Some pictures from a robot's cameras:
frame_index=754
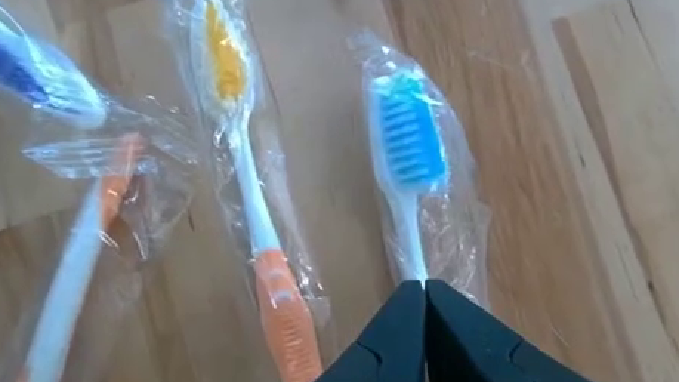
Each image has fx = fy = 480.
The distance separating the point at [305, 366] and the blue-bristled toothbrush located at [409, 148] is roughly 0.062 m.
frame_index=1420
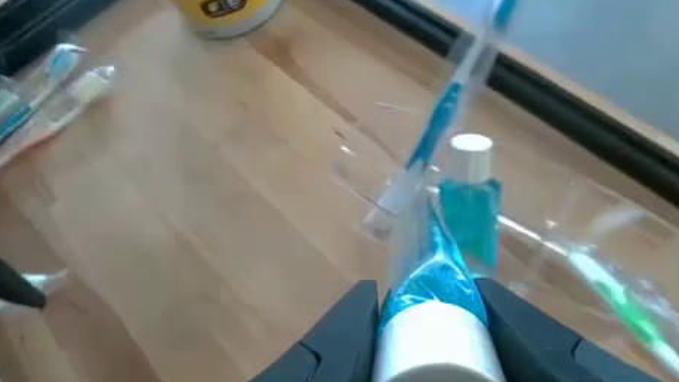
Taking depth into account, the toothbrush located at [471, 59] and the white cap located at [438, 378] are 0.351 m apart.
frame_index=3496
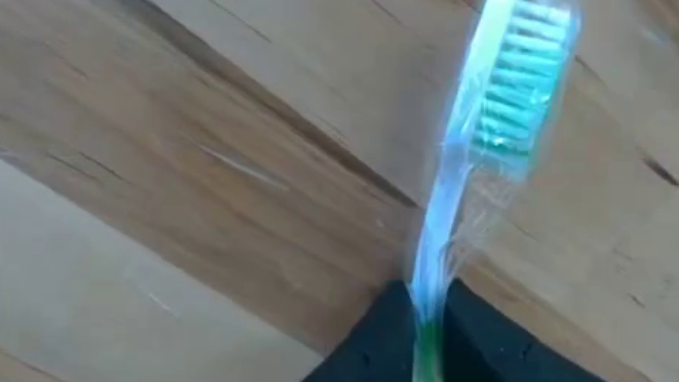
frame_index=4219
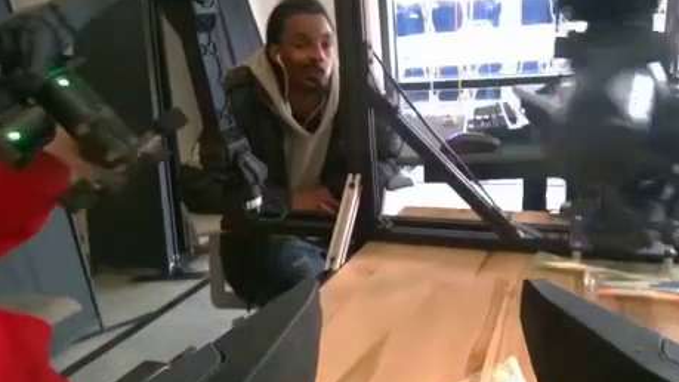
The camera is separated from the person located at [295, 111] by 1.328 m.
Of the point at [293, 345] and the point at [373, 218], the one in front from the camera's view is the point at [293, 345].
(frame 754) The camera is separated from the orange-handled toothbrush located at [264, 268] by 0.128 m.
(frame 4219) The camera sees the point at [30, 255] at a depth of 1.943 m.
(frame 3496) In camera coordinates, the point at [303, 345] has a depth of 0.097 m.
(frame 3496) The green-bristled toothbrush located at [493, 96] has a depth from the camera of 0.079 m.
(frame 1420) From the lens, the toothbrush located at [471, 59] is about 0.379 m away.
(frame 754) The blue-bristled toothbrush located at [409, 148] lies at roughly 0.123 m from the camera.
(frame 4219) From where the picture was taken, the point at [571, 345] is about 0.078 m away.
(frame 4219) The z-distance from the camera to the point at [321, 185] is 1.438 m.
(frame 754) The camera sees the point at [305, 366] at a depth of 0.123 m.
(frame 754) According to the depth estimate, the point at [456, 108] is 0.131 m from the camera.
